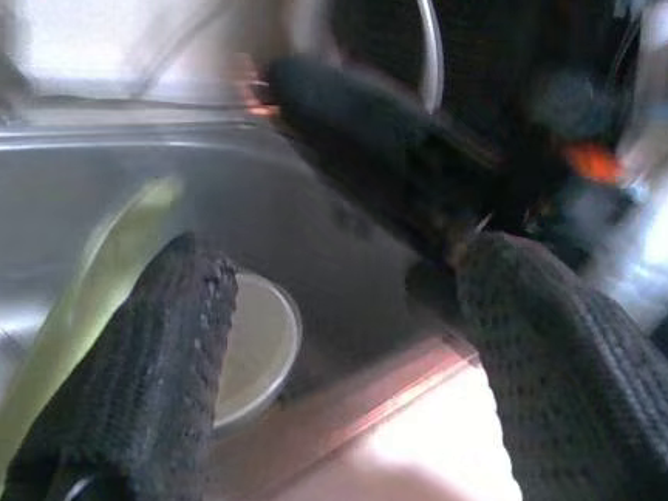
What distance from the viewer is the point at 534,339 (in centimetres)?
7.8

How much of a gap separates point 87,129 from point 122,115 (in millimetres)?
35

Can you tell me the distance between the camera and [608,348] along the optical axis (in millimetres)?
69

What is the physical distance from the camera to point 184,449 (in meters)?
0.067

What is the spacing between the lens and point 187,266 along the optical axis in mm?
85

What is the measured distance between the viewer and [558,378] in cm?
7.2

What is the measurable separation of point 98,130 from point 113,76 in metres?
0.096

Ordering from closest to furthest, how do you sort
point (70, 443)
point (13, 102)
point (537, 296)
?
point (70, 443) → point (537, 296) → point (13, 102)

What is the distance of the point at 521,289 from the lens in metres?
0.082

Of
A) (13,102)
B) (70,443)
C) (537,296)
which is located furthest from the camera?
(13,102)

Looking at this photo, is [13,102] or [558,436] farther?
[13,102]

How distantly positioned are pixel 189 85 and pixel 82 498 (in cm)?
61.5

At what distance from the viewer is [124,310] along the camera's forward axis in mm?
74

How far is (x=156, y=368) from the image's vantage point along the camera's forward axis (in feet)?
0.215

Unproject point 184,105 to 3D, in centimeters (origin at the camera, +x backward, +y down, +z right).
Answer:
(-58.0, -13.6, -14.1)

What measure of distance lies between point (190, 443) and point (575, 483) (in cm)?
4.2

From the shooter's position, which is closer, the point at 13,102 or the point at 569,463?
the point at 569,463

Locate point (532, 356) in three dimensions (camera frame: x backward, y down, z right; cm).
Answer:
(-7.8, 1.3, 2.4)

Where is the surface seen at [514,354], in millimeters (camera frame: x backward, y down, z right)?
(-83, 14, 23)

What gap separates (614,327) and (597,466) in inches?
0.65

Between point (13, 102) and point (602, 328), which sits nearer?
point (602, 328)

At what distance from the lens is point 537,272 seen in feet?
0.274
